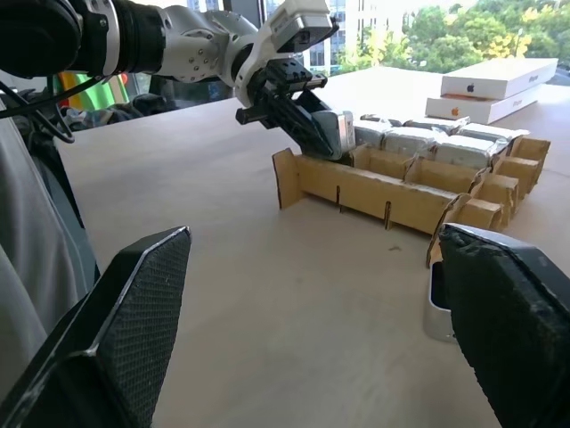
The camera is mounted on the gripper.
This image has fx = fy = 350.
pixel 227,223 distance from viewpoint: 29.8 cm
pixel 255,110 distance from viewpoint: 32.4 cm
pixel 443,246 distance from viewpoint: 9.4 cm
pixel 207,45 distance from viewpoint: 33.0 cm
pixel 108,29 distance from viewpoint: 27.1 cm
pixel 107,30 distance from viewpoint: 27.0 cm
